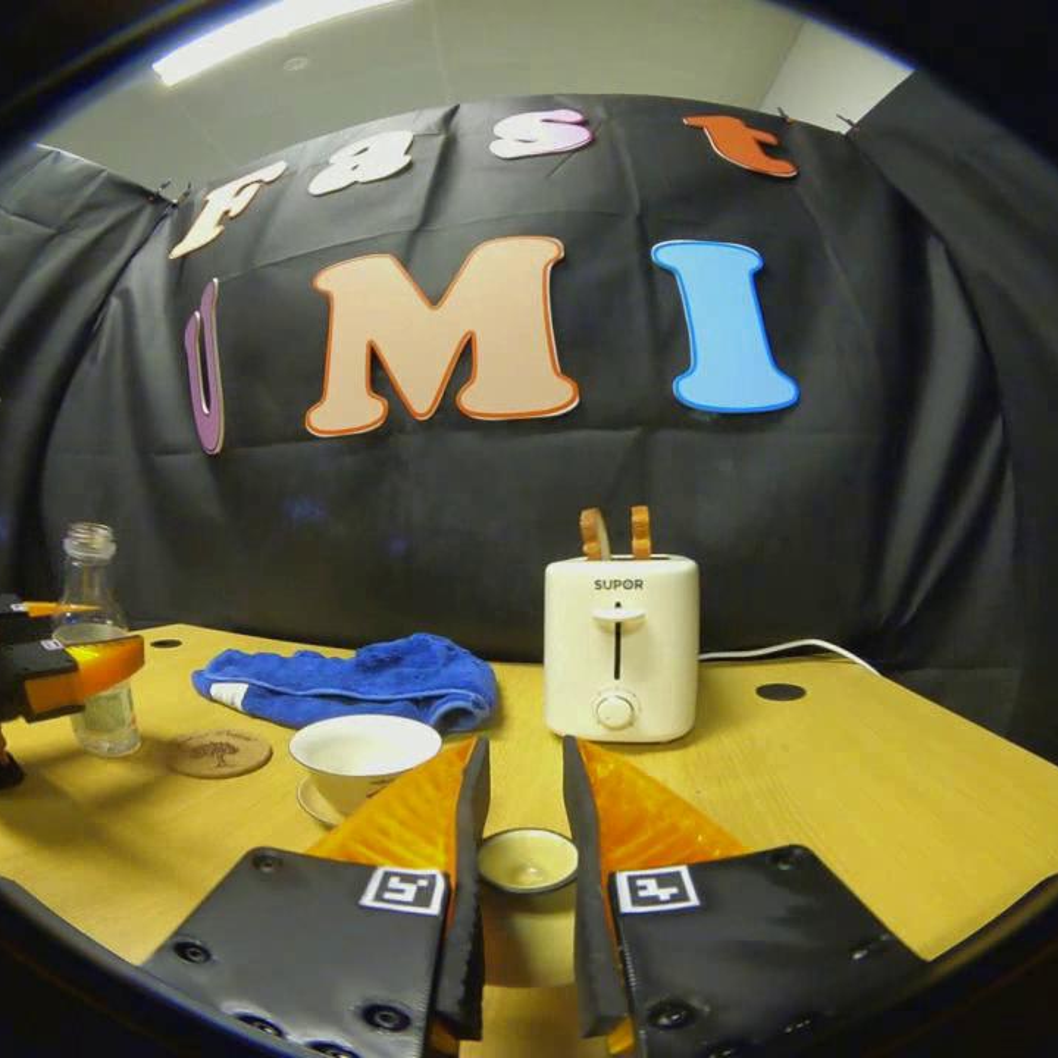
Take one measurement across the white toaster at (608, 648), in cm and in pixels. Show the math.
Real size ≈ 12.4 cm
Edge pixels: (544, 648), (698, 648)
Size in the image = 698 − 544 = 154 px
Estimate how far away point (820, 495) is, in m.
0.507
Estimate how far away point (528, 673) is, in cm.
58.7
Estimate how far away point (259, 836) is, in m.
0.190
